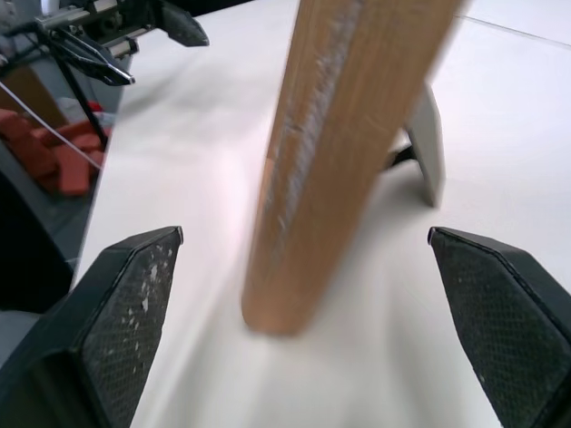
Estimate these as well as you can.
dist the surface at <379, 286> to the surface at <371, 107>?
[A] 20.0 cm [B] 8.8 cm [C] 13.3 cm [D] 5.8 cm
B

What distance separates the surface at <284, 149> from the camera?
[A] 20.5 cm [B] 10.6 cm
B

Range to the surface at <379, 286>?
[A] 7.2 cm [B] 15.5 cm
B

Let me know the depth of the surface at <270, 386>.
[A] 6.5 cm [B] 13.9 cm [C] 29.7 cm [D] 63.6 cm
B

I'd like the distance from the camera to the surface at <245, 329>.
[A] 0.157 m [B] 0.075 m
A

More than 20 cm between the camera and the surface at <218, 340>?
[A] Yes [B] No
B

